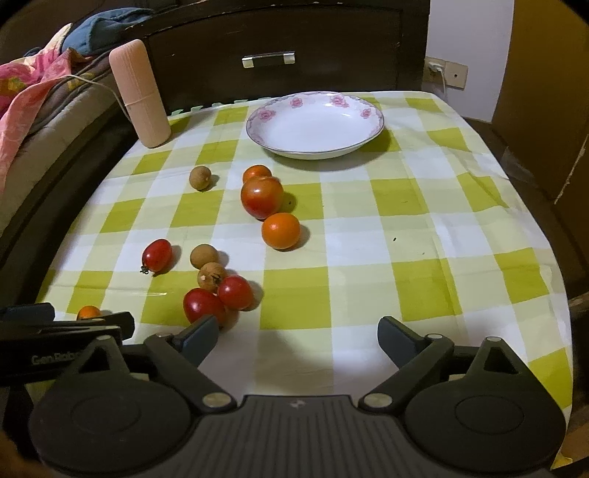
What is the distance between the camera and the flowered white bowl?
366 millimetres

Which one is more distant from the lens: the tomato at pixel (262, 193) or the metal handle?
The metal handle

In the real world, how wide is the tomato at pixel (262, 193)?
40 millimetres

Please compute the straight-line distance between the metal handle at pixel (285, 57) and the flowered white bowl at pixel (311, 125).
149 millimetres

